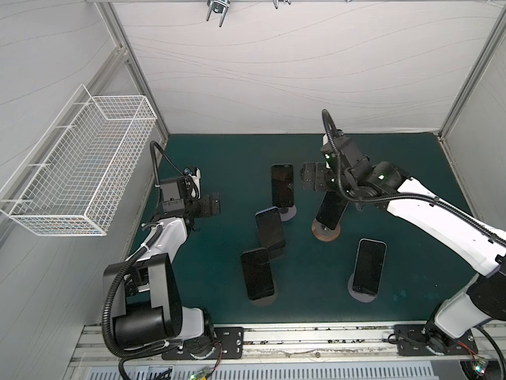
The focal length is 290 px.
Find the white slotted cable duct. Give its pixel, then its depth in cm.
(159, 378), 72.1 cm
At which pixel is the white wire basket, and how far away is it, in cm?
(78, 175), 70.4 cm
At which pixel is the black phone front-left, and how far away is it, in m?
(256, 265), 0.750 m
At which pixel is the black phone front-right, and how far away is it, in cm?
(366, 273), 79.2 cm
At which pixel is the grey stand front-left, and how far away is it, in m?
(263, 302), 0.807 m
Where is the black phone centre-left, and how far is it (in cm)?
(269, 225), 82.2 cm
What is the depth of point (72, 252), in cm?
73.6
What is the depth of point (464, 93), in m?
1.103
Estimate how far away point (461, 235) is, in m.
0.459
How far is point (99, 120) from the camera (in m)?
0.802
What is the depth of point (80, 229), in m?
0.582
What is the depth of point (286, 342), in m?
0.766
